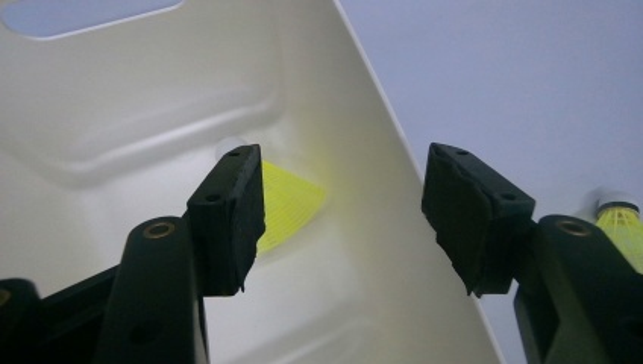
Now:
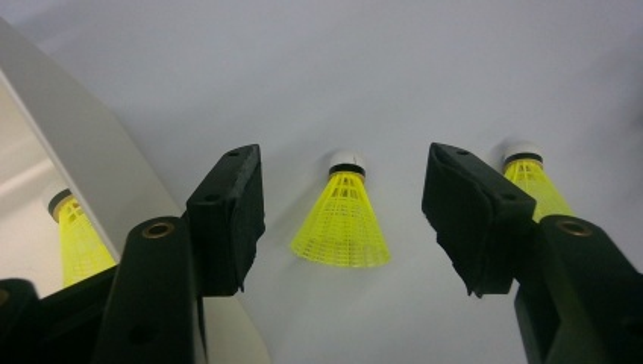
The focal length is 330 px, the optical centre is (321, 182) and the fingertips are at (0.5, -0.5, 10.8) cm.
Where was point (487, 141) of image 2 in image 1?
[583, 186]
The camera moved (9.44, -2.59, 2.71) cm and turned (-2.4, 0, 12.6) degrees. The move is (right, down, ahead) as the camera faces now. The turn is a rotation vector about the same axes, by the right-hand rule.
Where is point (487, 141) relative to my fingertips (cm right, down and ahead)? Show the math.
In image 1: (583, 186)
Lens distortion: small
Corrected for the turn = (583, 186) rotated by (2.4, 0, -12.6) degrees = (577, 115)
Shift in x = 577 - 487 = 90 px
Pixels from centre = 577 - 321 = 256 px
Depth = (focal length × move right - pixels from centre × move ahead) / shift = (330 × 9.44 - 256 × 2.71) / 90 = (3115.2 - 693.76) / 90 = 2421.44 / 90 = 26.9 cm
Right of the camera = (x - centre x) × depth / focal length = (487 - 321) × 26.9 / 330 = 13.5 cm
Down from the camera = (y - centre y) × depth / focal length = (141 - 182) × 26.9 / 330 = -3.3 cm
Offset = (right, down, depth) - fingertips = (13.5, -3.3, 26.9) - (0.5, -0.5, 10.8) = (13.0, -2.8, 16.1) cm
Would closing now pinch that exact spot? no
